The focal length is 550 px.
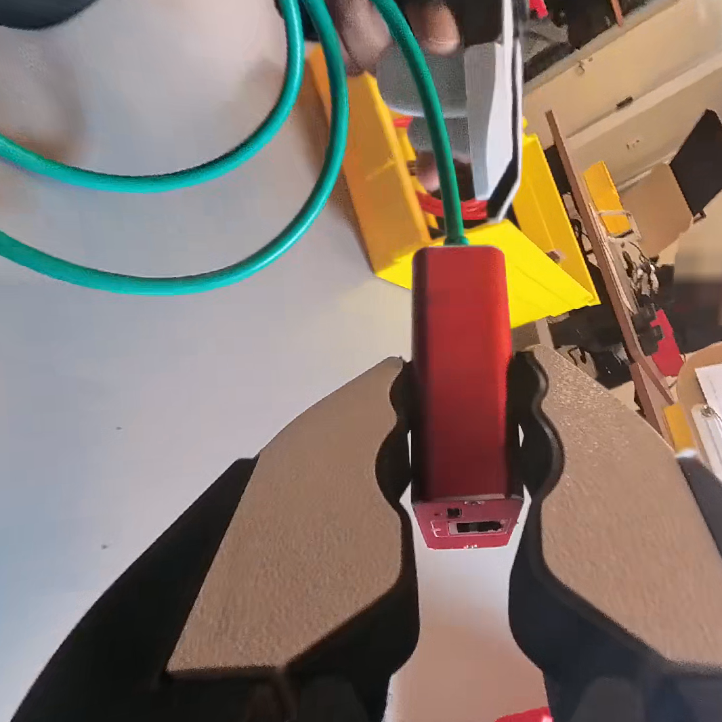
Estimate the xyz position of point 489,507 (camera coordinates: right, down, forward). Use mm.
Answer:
(28, 31, 109)

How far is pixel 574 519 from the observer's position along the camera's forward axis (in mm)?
75

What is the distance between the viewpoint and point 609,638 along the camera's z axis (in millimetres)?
59

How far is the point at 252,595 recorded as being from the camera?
2.88 inches

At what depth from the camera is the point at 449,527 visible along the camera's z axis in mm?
118

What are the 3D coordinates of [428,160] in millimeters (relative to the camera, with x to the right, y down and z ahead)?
(38, -100, 282)

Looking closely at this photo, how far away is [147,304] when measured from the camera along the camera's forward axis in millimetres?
233

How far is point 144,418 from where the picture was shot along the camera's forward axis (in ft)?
0.689

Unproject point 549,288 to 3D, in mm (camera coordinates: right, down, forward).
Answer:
(173, -65, 471)

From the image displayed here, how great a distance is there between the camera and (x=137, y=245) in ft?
0.790

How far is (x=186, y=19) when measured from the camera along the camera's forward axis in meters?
0.333

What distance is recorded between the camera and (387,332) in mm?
375
